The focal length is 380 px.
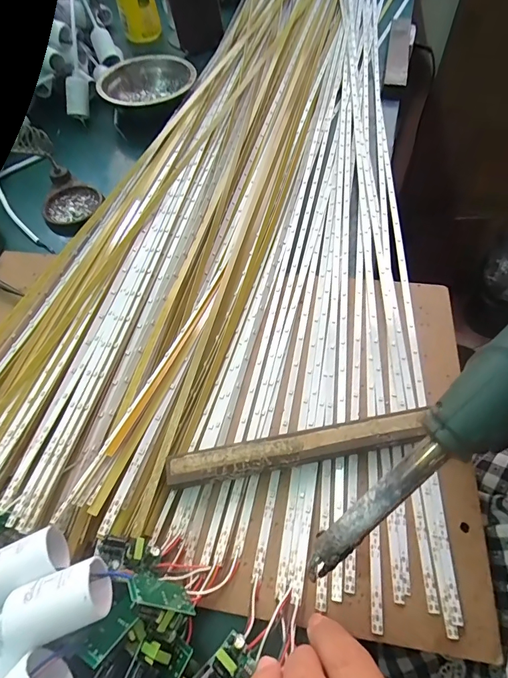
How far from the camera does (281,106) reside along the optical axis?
485 mm

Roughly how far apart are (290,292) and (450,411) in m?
0.192

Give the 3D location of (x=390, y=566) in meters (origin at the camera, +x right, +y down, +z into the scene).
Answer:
(0.082, 0.138, 0.229)

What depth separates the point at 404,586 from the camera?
0.733 feet

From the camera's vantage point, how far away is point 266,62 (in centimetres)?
51.3

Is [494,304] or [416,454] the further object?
[494,304]

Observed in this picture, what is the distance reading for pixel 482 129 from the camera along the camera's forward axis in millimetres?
705

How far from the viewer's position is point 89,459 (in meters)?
0.245

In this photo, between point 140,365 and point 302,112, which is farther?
point 302,112

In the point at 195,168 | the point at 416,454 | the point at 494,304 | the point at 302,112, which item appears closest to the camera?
the point at 416,454

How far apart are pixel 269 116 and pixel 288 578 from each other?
0.486 m

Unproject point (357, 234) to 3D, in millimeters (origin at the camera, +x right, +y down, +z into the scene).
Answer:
(104, -105, 380)

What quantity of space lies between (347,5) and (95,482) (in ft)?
2.484

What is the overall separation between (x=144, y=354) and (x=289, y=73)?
0.450 metres

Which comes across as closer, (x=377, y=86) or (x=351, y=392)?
(x=351, y=392)

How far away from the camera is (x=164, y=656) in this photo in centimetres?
19.6

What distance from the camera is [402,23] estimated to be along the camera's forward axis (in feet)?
1.695

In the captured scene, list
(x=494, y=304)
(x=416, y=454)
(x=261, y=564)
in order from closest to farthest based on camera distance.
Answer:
1. (x=416, y=454)
2. (x=261, y=564)
3. (x=494, y=304)

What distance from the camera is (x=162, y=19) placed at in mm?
630

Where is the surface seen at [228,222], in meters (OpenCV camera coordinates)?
(-0.026, -0.120, 0.389)

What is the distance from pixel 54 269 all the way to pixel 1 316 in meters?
0.065

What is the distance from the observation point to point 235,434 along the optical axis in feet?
0.912

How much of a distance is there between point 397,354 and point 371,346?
2.1 cm
